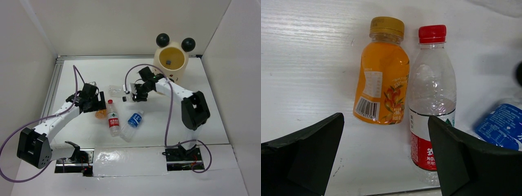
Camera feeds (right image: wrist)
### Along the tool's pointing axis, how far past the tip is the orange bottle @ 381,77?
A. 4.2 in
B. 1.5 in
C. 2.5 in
B

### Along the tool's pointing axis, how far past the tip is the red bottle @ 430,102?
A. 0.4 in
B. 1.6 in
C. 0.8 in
B

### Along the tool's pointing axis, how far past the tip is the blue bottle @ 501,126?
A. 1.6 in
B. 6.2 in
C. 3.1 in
A

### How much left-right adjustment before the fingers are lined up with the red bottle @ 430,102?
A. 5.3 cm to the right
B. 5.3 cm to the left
A

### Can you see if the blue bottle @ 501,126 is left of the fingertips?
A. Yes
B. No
B

